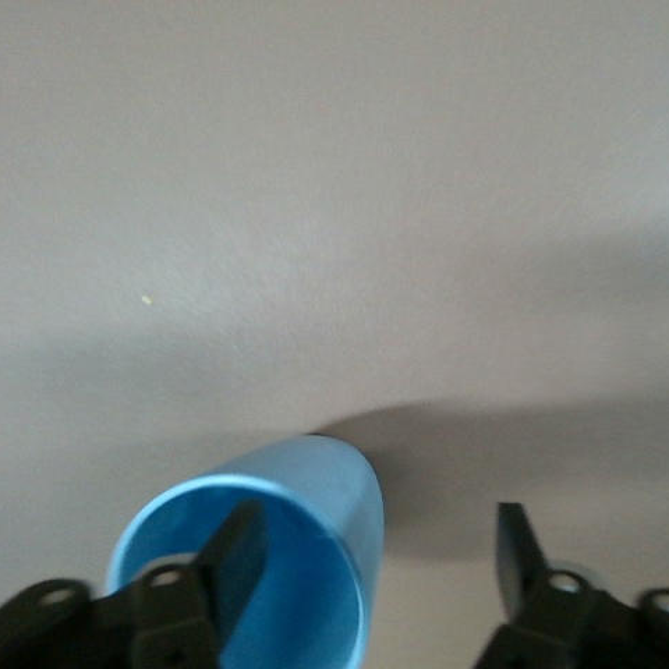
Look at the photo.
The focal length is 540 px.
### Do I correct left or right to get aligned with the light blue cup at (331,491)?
Left

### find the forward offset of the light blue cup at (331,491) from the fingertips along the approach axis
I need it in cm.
Approx. 1.1 centimeters

